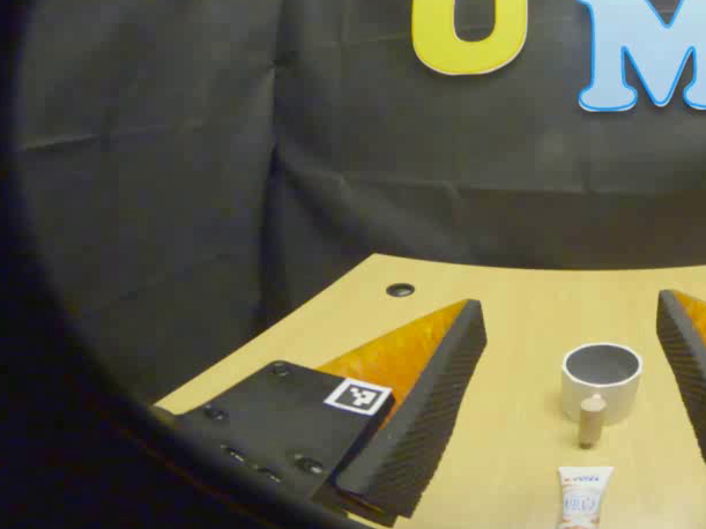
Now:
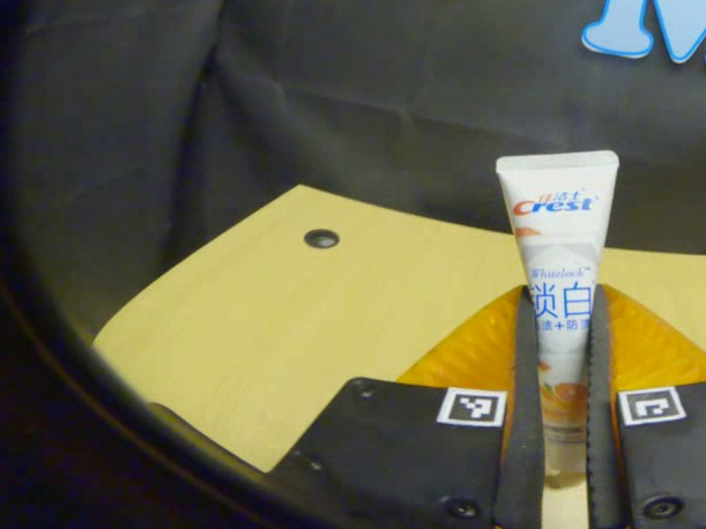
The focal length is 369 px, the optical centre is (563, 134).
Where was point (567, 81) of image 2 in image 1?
[576, 140]
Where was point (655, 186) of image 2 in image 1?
[670, 213]
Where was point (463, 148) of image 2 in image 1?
[504, 208]
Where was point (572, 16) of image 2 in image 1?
[568, 85]
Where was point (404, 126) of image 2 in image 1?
[454, 194]
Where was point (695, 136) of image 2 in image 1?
[693, 164]
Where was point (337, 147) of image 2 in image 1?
[401, 218]
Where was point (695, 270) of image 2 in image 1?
out of view
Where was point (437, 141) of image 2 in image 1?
[482, 203]
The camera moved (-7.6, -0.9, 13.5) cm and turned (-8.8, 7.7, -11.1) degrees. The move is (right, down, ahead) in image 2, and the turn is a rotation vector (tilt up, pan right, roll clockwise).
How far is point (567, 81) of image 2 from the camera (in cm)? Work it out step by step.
Match in image 1: (576, 140)
Lens distortion: too large to triangulate
Depth ≈ 62.3 cm
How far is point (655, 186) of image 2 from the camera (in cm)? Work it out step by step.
Match in image 1: (670, 213)
Lens distortion: too large to triangulate
Depth ≈ 66.1 cm
